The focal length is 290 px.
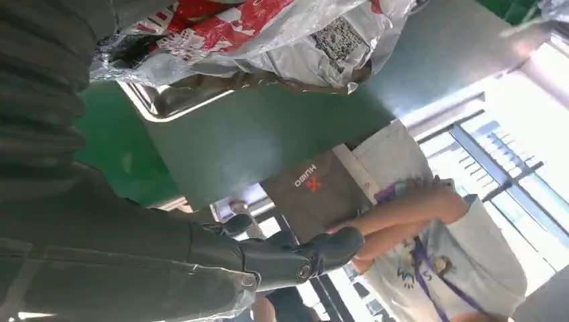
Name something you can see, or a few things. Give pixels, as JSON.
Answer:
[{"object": "parcel", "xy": [282, 34]}, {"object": "tray", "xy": [174, 104]}]

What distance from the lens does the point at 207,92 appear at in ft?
0.774
